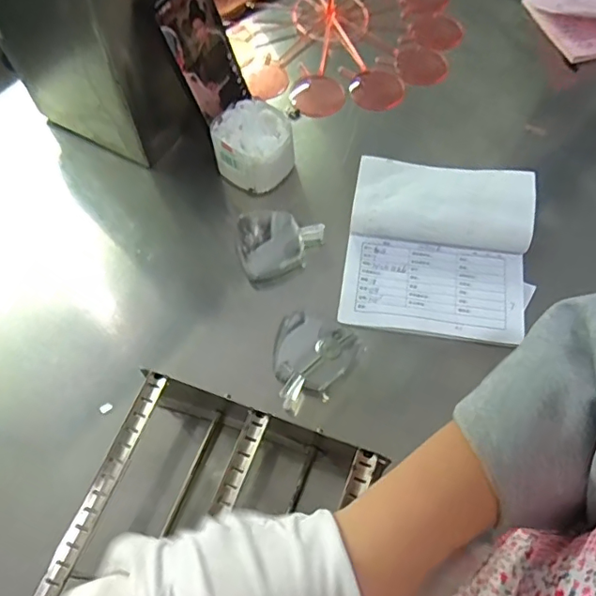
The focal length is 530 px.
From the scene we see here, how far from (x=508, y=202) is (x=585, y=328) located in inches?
9.57

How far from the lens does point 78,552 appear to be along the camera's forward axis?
360 millimetres

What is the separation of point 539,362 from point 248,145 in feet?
1.25

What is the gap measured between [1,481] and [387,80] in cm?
59.7

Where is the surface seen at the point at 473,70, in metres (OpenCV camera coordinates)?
(0.227, -0.290, 0.696)

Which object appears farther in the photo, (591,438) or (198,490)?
(198,490)

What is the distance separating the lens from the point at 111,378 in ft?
1.56

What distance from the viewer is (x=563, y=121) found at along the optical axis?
779mm

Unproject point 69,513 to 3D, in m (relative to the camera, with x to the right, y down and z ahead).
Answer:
(-0.188, 0.178, 0.431)

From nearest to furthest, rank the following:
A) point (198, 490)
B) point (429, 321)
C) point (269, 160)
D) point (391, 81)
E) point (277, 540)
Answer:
point (277, 540), point (198, 490), point (429, 321), point (269, 160), point (391, 81)

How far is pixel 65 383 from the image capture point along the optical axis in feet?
1.58

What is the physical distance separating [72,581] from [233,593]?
0.20 metres

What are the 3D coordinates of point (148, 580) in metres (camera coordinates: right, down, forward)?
(-0.066, 0.125, 0.228)

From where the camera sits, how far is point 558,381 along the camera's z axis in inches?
10.79

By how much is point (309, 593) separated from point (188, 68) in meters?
0.48

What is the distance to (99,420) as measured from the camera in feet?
1.52

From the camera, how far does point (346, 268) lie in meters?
0.53

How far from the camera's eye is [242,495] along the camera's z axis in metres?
0.41

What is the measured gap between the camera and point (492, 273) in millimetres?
522

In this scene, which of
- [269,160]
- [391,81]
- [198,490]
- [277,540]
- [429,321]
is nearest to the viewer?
[277,540]

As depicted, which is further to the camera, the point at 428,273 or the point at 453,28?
the point at 453,28

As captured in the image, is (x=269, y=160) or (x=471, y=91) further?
(x=471, y=91)

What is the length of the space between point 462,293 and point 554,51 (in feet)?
1.32
